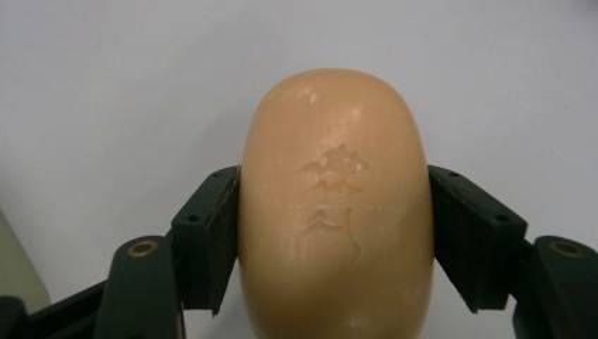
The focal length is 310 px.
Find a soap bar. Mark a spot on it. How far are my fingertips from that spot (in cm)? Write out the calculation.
Where the fingertips would meet: at (325, 190), depth ≈ 11.4 cm
Soap bar: at (337, 236), depth ≈ 7.1 cm
Forward = object depth - fingertip depth = 7.1 - 11.4 = -4.3 cm
Right of the fingertips ≈ -0.1 cm
Down from the fingertips ≈ 0.8 cm
Straight-line distance = √(forward² + right² + down²) = √((-4.3)² + (-0.1)² + 0.8²) = 4.4 cm
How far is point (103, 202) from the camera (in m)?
0.144
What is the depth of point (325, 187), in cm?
7.3
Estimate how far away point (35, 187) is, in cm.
14.5
